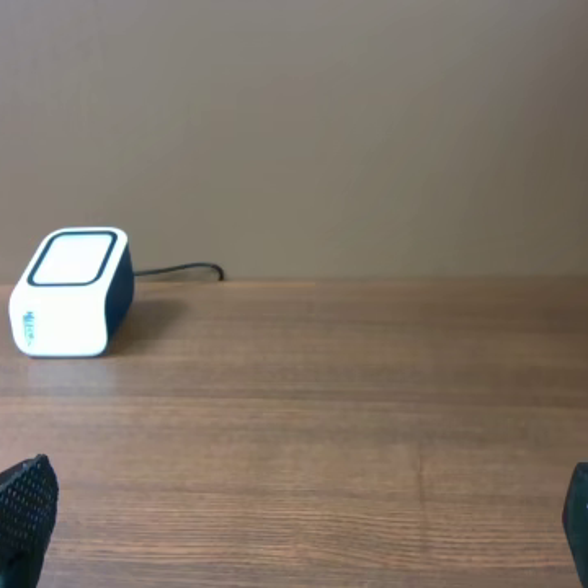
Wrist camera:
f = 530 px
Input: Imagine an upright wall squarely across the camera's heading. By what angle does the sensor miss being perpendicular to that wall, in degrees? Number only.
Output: 65
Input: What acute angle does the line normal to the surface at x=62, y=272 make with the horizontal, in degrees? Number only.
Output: 72
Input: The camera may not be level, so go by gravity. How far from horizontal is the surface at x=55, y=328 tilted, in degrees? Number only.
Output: 86
